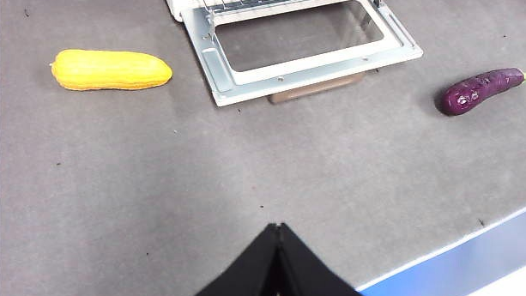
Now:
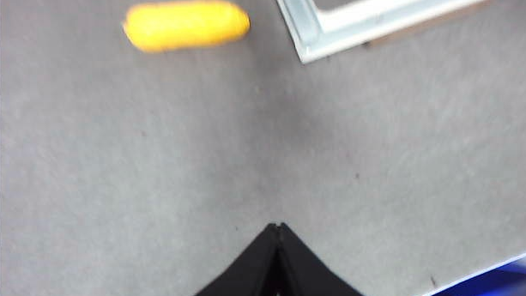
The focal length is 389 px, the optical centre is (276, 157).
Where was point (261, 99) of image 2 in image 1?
[178, 139]
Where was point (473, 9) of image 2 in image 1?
[350, 83]
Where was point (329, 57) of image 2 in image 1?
[240, 107]
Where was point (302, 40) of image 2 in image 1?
[218, 89]
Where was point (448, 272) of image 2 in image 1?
hidden
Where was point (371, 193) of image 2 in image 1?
[272, 221]
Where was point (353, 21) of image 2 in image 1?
[260, 79]
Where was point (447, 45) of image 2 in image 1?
[332, 107]
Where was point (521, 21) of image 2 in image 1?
[384, 94]
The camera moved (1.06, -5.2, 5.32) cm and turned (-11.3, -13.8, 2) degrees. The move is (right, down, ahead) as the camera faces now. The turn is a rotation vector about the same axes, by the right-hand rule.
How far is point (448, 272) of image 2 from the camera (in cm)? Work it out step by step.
In image 1: hidden, so can't triangulate
Estimated depth: about 35.8 cm
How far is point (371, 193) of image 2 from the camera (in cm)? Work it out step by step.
In image 1: (272, 221)
Lens distortion: small
With the camera's turn undone = (272, 221) rotated by (11.3, 13.8, -2) degrees = (368, 142)
Shift in y = 142 - 193 = -51 px
Pixels from centre = 142 - 157 = -15 px
Depth = (focal length * move down - pixels from centre * move ahead) / shift = (389 * (-5.2) - (-15) * 5.32) / (-51) = (-2022.8 - (-79.8)) / (-51) = -1943 / (-51) = 38.1 cm
